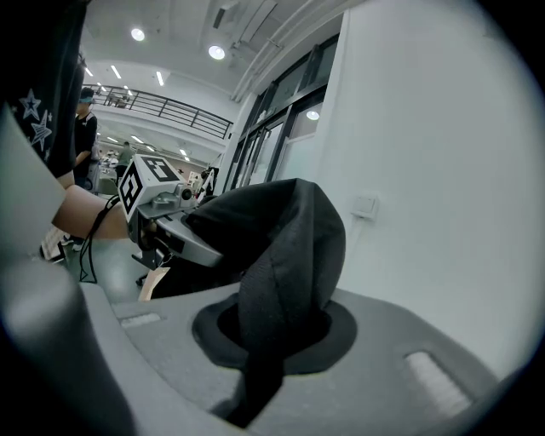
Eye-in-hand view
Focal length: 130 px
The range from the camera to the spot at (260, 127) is 224 cm.
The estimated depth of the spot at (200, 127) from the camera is 358 cm.
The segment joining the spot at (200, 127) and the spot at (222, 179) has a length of 225 cm.
